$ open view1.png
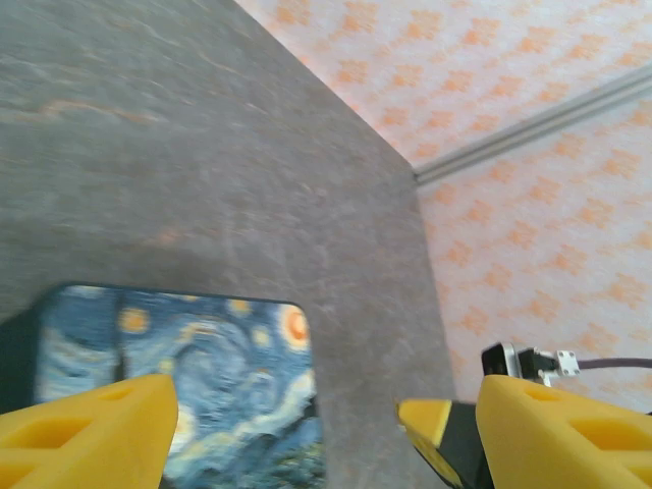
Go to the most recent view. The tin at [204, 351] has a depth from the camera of 216 millimetres.
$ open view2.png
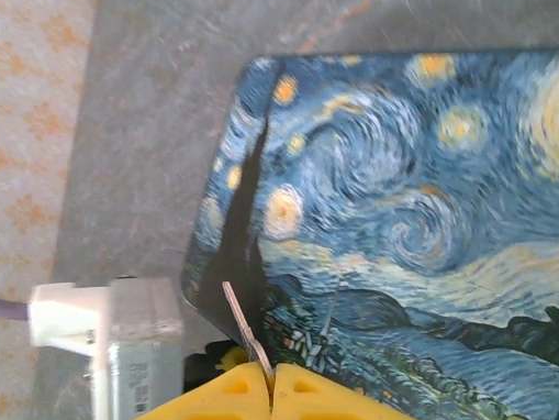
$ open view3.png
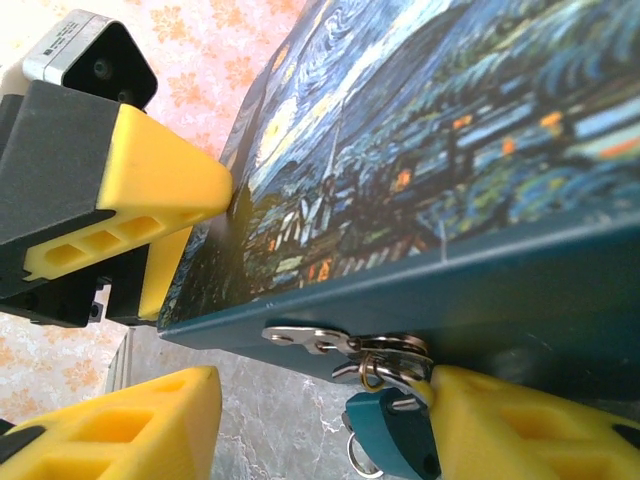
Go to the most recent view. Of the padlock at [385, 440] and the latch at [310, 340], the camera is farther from the padlock.
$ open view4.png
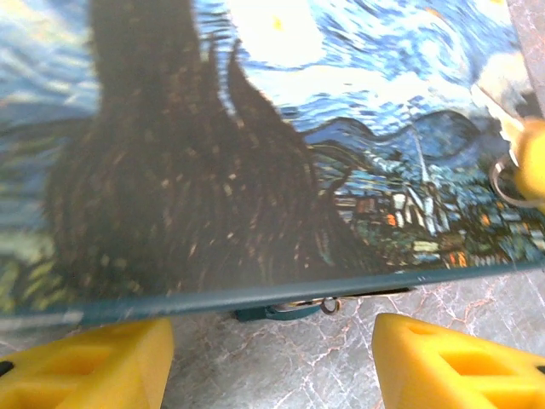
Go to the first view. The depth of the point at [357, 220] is 576 millimetres.
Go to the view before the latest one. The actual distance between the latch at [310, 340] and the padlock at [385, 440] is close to 43 millimetres.
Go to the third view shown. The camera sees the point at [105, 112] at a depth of 111 millimetres.
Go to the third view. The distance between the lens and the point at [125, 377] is 517 millimetres.
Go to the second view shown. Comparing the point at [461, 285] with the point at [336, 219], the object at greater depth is the point at [336, 219].
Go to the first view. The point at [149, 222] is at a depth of 301 millimetres.
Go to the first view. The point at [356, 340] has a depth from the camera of 479 millimetres.
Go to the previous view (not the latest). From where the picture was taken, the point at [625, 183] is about 29 millimetres away.
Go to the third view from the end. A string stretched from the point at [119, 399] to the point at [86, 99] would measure 579 millimetres.
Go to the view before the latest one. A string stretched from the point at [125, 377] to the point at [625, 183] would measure 598 millimetres.
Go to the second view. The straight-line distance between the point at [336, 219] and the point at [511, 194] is 60 millimetres.
